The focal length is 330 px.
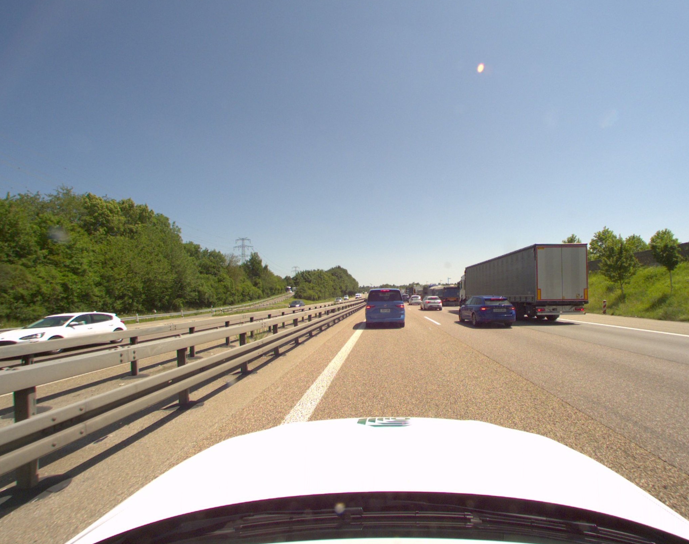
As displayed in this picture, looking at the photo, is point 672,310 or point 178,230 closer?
point 672,310

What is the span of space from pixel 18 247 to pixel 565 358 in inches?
1804

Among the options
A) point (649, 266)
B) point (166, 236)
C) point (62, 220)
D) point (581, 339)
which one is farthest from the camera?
point (166, 236)

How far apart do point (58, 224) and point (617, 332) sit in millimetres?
49320

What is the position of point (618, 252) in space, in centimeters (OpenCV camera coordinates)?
(2380, -170, 2578)

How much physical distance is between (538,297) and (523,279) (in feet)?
6.30

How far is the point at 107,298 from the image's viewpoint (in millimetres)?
42666

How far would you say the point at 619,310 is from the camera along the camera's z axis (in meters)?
21.5

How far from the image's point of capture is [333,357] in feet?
26.8

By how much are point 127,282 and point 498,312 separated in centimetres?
4783

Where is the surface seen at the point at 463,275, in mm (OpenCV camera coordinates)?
(11436, 352, 29797)

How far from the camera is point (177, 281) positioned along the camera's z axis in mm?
60946

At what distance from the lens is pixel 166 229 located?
64306 millimetres

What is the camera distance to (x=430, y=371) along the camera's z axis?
6.35 m

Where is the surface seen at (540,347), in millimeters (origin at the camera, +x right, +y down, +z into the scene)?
(5478, 2082, 8375)

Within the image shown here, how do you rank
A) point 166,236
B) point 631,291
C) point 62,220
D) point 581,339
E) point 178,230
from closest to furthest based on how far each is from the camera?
point 581,339
point 631,291
point 62,220
point 166,236
point 178,230

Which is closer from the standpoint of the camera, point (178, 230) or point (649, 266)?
point (649, 266)

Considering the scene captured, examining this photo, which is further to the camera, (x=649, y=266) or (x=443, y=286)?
(x=443, y=286)

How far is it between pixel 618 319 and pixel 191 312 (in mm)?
64913

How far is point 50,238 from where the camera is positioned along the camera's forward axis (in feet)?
127

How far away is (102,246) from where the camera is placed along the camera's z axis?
50160 mm

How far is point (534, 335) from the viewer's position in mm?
11265

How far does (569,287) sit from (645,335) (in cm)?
469
